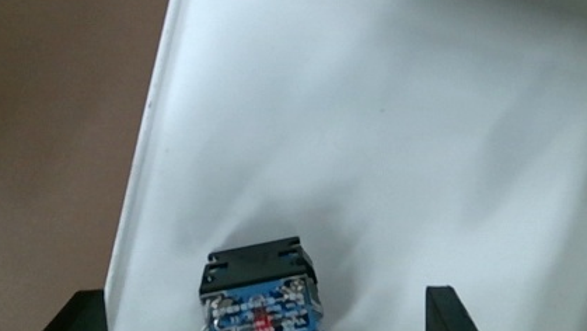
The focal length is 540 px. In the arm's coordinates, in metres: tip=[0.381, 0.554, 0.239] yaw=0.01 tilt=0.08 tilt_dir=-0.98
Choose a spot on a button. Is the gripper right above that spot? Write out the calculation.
Button: at (264, 320)
Spot straight below the gripper: (266, 275)
Error right in the image ≈ -0.001 m
Error up in the image ≈ -0.013 m
Image right, in the arm's axes = (cos(yaw), sin(yaw)) = (cos(0.01), sin(0.01)) = (1.000, 0.010)
Image up, in the arm's axes = (-sin(yaw), cos(yaw)) = (-0.010, 1.000)
Move = error right * image right + error up * image up = -0.001 * (1.000, 0.010) + (-0.013) * (-0.010, 1.000) = (-0.001, -0.013) m
New position = tip + move = (0.381, 0.554) + (-0.001, -0.013) = (0.380, 0.541) m
Length of the move = sqrt((-0.001)^2 + (-0.013)^2) = 0.013 m
Lined up (within 0.02 m)? 0.013 < 0.02, so yes
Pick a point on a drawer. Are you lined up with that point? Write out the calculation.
Drawer: at (412, 69)
Spot straight below the gripper: (266, 275)
Error right in the image ≈ 0.054 m
Error up in the image ≈ 0.062 m
Image right, in the arm's axes = (cos(yaw), sin(yaw)) = (cos(0.01), sin(0.01)) = (1.000, 0.010)
Image up, in the arm's axes = (-sin(yaw), cos(yaw)) = (-0.010, 1.000)
Move = error right * image right + error up * image up = 0.054 * (1.000, 0.010) + 0.062 * (-0.010, 1.000) = (0.053, 0.063) m
New position = tip + move = (0.381, 0.554) + (0.053, 0.063) = (0.434, 0.617) m
Length of the move = sqrt(0.053^2 + 0.063^2) = 0.082 m
Lined up (within 0.02 m)? 0.082 >= 0.02, so no
